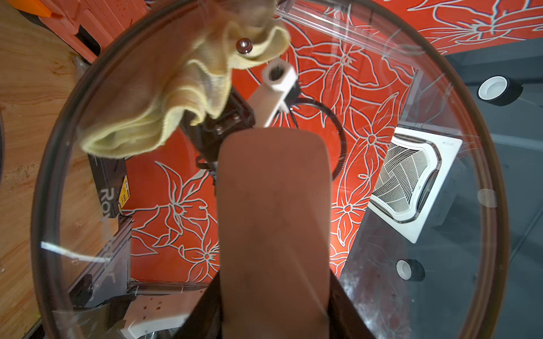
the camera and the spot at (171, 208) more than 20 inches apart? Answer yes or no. yes
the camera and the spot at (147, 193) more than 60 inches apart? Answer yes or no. no
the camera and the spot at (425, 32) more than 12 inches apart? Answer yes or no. yes
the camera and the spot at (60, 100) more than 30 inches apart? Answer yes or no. no
